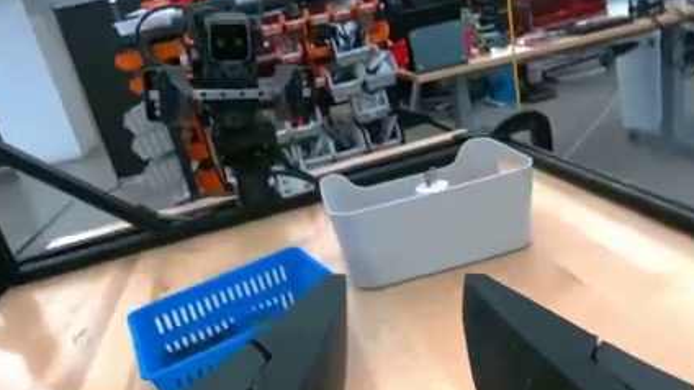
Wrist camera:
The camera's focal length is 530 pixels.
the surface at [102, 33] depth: 4.624 m.
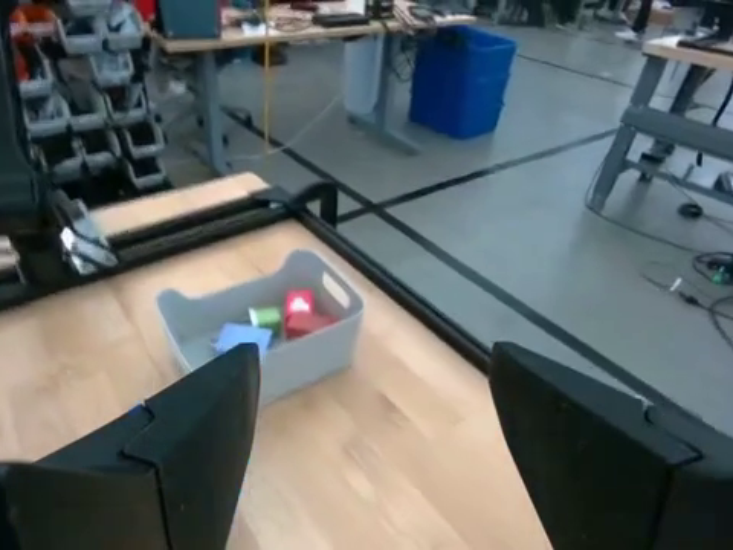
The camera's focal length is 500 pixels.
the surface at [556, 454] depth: 0.082 m.
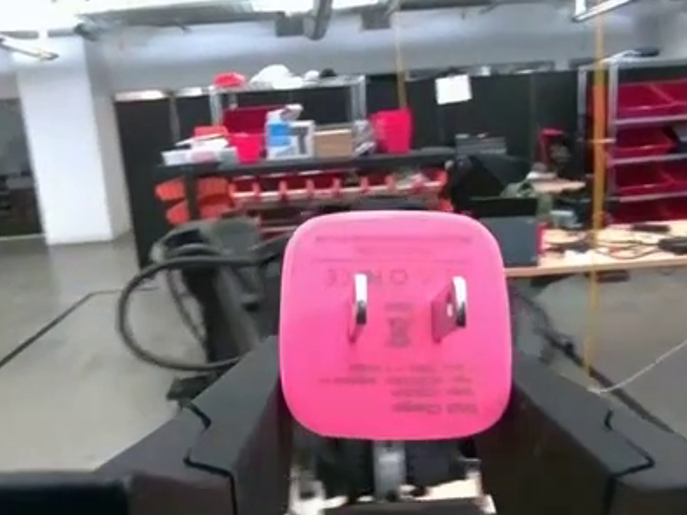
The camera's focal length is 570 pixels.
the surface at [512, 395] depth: 0.081 m.
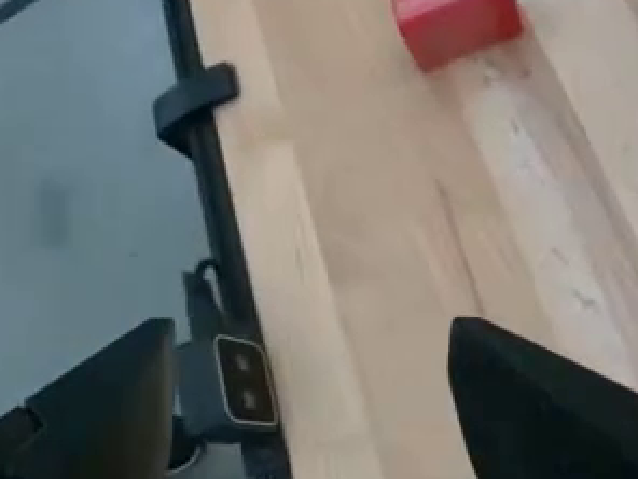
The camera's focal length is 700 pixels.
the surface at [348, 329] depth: 0.358 m.
